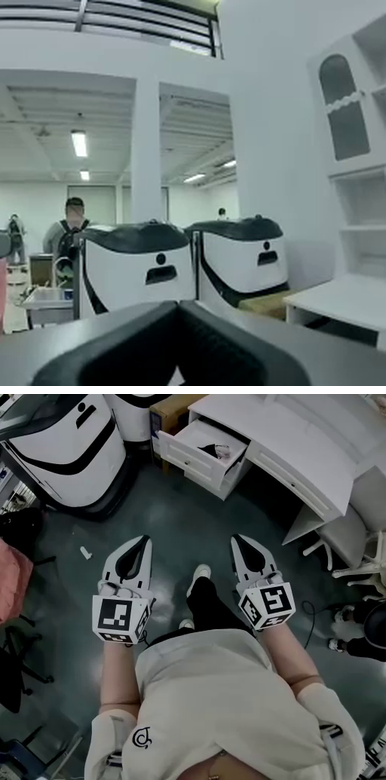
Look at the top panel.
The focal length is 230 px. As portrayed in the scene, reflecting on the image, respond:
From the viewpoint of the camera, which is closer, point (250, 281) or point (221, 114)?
point (250, 281)

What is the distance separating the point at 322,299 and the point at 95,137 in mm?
3678

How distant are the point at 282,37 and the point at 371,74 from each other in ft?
3.195

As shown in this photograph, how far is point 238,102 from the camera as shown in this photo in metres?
2.176

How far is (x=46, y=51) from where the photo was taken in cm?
157.6

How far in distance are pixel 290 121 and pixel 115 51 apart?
161.1 cm

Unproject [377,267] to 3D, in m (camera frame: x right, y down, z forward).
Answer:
(0.942, 0.376, 0.990)

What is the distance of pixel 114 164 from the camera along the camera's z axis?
4928mm

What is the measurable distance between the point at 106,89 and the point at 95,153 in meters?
2.478

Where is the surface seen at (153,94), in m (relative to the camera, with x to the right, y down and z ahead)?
(-0.341, -0.882, 1.947)

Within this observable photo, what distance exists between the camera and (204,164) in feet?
17.271

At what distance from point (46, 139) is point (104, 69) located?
2.323 m

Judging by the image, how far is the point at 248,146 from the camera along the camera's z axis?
203.9 centimetres

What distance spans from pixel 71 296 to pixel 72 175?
431.1 cm

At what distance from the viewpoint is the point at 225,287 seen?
1226mm

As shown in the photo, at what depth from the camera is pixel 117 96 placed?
2557mm

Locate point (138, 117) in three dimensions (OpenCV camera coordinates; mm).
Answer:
(-458, -648, 1880)

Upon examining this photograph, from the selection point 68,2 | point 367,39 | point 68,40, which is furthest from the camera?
point 68,2

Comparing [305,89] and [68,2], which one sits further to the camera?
[68,2]

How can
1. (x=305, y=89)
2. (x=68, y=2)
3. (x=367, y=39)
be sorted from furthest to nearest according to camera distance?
(x=68, y=2), (x=305, y=89), (x=367, y=39)

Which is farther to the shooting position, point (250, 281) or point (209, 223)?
point (209, 223)

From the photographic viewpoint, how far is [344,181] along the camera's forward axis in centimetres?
106.0

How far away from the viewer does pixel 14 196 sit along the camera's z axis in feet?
15.605
